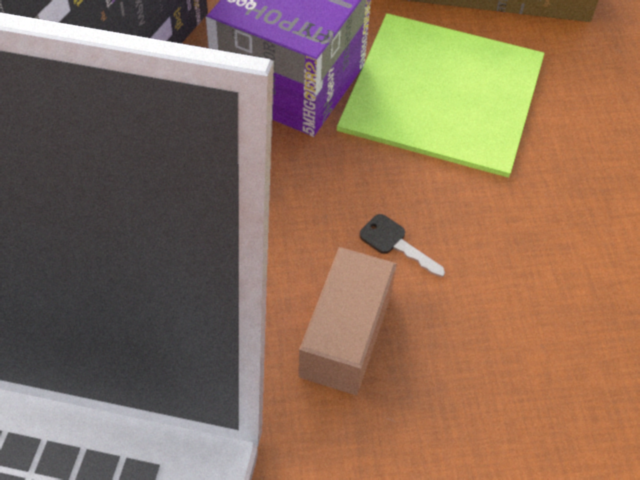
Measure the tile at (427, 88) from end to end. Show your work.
Real size ≈ 10.5 cm
Edges: (362, 70), (526, 115)
Size in pixels = sqrt((526 - 362)^2 + (115 - 70)^2) = 170 px
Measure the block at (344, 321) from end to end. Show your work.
Real size ≈ 6.8 cm
Edges: (324, 384), (367, 255)
Size in pixels = sqrt((367 - 324)^2 + (384 - 255)^2) = 136 px
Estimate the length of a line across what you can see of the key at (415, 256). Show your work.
Real size ≈ 5.2 cm
Edges: (367, 223), (443, 275)
Size in pixels = sqrt((443 - 367)^2 + (275 - 223)^2) = 92 px
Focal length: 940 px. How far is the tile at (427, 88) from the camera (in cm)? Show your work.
Distance = focal length * real size / size in pixels = 940 * 10.5 / 170 = 58.1 cm
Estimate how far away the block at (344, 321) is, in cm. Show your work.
Distance = focal length * real size / size in pixels = 940 * 6.8 / 136 = 47.0 cm
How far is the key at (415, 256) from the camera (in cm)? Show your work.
Distance = focal length * real size / size in pixels = 940 * 5.2 / 92 = 53.1 cm
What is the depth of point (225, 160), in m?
0.311
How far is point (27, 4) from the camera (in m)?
0.442
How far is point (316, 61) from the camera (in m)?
0.509
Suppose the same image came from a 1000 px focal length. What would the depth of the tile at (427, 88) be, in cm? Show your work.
Distance = focal length * real size / size in pixels = 1000 * 10.5 / 170 = 61.8 cm
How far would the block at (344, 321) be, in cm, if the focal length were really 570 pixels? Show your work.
Distance = focal length * real size / size in pixels = 570 * 6.8 / 136 = 28.5 cm
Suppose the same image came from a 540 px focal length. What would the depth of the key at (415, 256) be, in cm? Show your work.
Distance = focal length * real size / size in pixels = 540 * 5.2 / 92 = 30.5 cm
